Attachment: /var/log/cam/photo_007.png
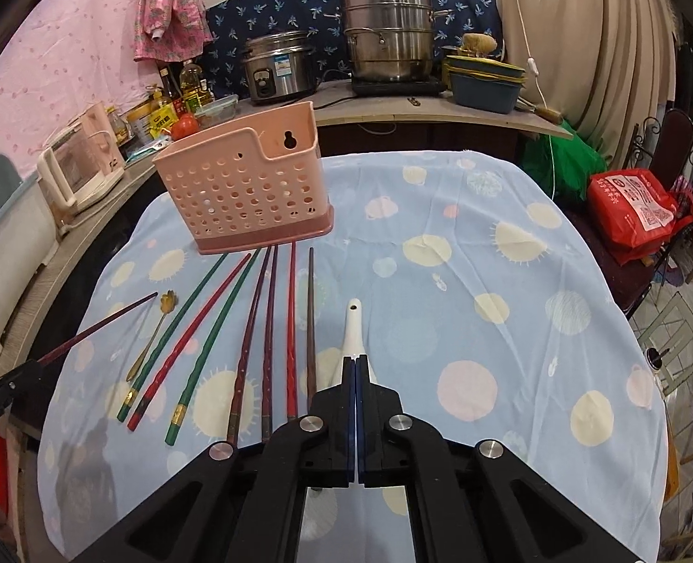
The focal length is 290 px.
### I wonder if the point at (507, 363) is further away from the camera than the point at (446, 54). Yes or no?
no

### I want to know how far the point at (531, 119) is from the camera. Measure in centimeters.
58.4 cm

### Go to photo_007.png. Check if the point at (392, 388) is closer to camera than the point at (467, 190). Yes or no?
yes

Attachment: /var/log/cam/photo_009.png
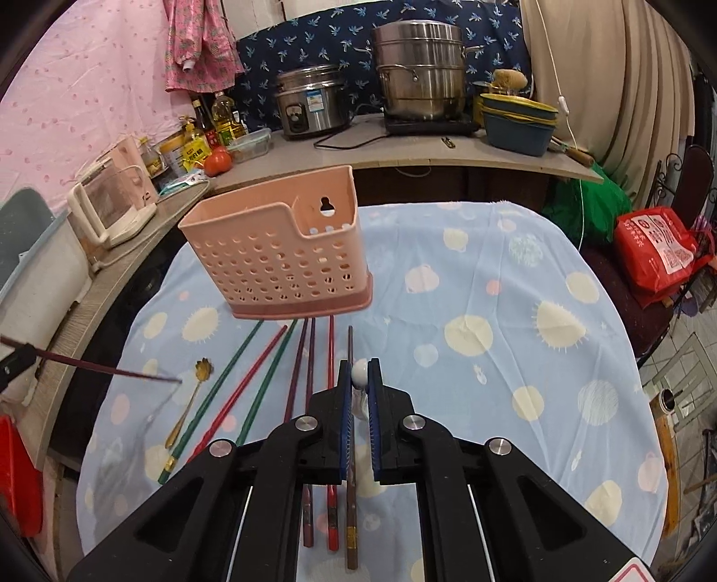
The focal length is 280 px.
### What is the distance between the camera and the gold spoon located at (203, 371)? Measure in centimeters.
28.4 cm

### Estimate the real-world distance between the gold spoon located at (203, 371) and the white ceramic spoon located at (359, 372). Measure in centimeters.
25.0 cm

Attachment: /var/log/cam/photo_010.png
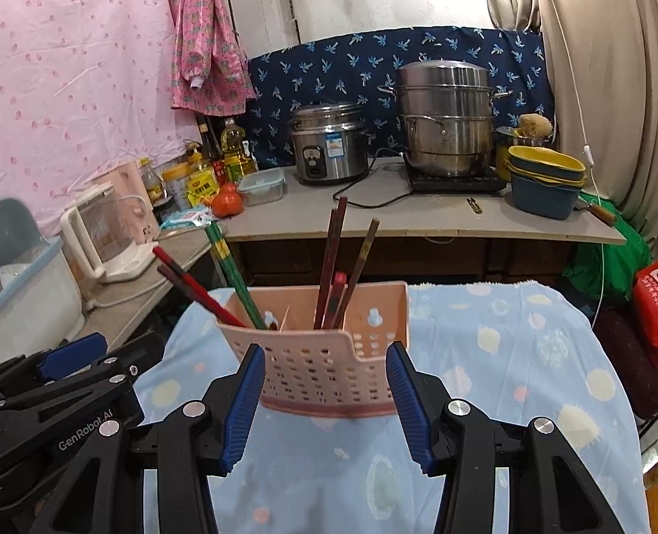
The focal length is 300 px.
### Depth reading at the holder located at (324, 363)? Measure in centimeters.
27.4 cm

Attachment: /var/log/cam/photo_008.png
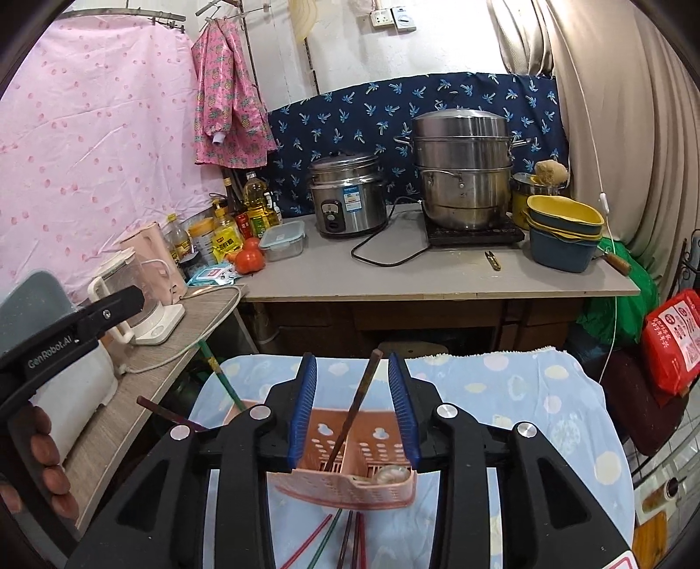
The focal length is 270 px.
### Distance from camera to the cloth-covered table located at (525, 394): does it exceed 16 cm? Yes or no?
yes

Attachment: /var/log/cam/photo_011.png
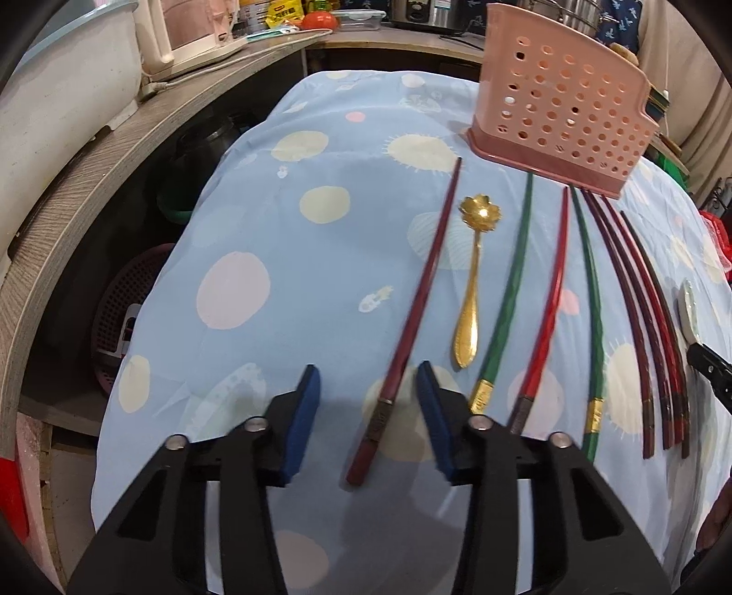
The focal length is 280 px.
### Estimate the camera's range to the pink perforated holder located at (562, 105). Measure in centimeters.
14.5 cm

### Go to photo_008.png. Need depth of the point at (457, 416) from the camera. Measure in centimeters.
7.3 cm

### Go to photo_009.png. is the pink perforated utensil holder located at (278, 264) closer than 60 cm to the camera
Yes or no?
yes

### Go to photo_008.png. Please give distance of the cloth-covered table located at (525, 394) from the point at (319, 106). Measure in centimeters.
110.8 cm

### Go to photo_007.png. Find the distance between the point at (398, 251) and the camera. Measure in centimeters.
29.7 cm

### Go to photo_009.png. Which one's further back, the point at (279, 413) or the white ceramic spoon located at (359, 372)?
the point at (279, 413)

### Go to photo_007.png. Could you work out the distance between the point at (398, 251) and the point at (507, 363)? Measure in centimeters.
15.6 cm

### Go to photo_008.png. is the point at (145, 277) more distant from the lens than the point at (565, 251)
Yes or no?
yes

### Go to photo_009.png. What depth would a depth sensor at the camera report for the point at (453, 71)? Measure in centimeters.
54.2 cm

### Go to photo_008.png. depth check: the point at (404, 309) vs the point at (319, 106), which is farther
the point at (319, 106)

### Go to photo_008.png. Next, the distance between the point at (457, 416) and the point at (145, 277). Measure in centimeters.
78.2 cm

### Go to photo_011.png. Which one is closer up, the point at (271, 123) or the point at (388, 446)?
the point at (388, 446)

